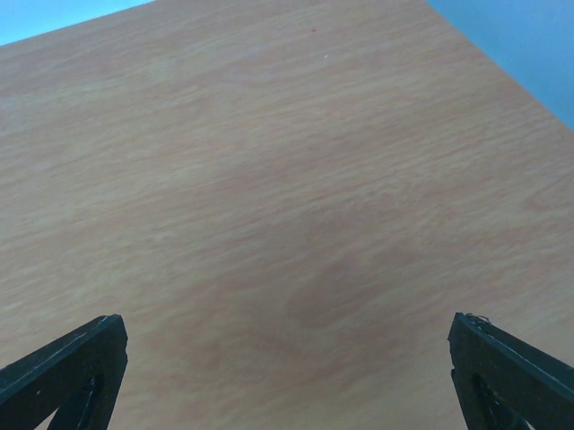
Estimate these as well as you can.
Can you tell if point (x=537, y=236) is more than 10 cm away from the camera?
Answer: Yep.
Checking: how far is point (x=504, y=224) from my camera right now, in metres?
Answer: 0.197 m.
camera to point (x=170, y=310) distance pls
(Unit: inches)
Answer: 7.5 in.
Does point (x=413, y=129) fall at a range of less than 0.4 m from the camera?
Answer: Yep.
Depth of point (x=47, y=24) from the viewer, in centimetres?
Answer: 38.7 cm.
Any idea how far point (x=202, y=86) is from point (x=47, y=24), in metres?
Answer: 0.237 m.
